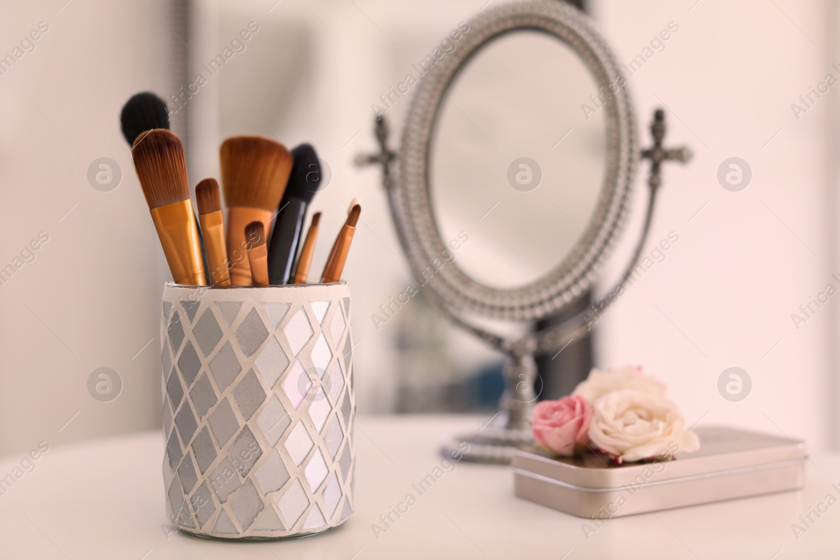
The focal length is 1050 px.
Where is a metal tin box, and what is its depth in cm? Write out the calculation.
Pixel: (661, 479)
Edge pixels: (515, 489), (805, 459)
Size in pixels = √((805 - 515)² + (489 - 459)²) = 292 px
Actual size ≈ 15.7 cm
Depth = focal length × actual size / size in pixels = 1050 × 15.7 / 292 = 56.5 cm
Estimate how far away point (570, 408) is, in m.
0.576
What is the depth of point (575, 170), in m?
0.715
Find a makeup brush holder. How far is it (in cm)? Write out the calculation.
Pixel: (257, 409)
Edge pixels: (254, 288), (260, 537)
Size in pixels = √((260 - 254)² + (537 - 288)²) = 249 px
Actual size ≈ 11.8 cm
Depth = focal length × actual size / size in pixels = 1050 × 11.8 / 249 = 49.8 cm
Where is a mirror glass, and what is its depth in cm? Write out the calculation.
Pixel: (516, 159)
Edge pixels: (502, 287), (534, 30)
Size in pixels = √((534 - 502)² + (287 - 30)²) = 259 px
Actual size ≈ 17.7 cm
Depth = focal length × actual size / size in pixels = 1050 × 17.7 / 259 = 71.8 cm
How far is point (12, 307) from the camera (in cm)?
88.8
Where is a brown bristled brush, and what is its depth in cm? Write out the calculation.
Pixel: (170, 202)
Edge pixels: (151, 130), (191, 285)
Size in pixels = √((191 - 151)² + (285 - 130)²) = 160 px
Actual size ≈ 7.8 cm
Depth = focal length × actual size / size in pixels = 1050 × 7.8 / 160 = 51.2 cm
